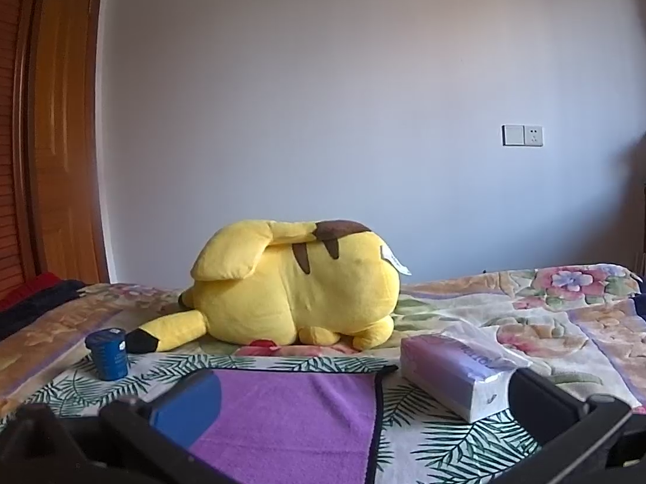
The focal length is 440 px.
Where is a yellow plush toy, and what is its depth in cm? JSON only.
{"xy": [277, 281], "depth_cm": 74.2}
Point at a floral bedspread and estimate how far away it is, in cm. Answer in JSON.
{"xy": [575, 321], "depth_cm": 76.7}
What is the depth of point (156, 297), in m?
1.00
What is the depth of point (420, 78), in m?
1.59
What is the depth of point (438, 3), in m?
1.51
